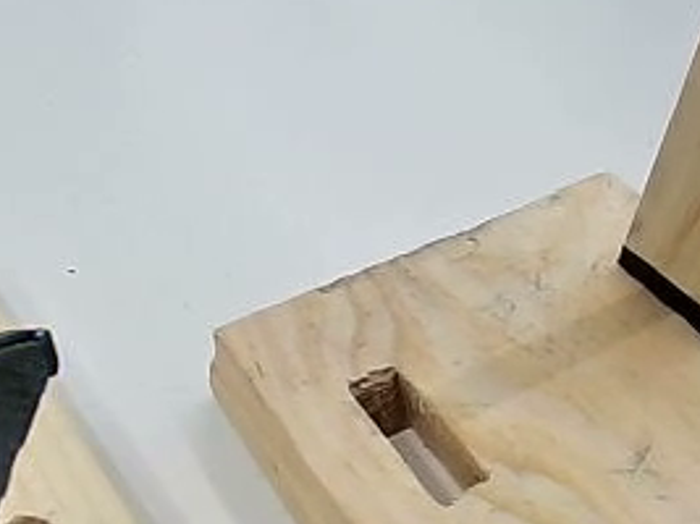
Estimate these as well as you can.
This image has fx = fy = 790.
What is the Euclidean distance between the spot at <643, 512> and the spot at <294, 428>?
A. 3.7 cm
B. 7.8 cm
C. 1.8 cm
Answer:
B
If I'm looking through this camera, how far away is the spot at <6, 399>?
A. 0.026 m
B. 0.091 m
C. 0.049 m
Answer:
B
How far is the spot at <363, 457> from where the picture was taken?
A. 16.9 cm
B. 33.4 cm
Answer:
A
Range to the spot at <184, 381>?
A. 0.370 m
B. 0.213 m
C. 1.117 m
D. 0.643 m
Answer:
B
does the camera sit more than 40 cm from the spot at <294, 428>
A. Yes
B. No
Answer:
B
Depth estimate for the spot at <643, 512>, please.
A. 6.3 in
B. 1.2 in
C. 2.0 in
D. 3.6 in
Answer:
A
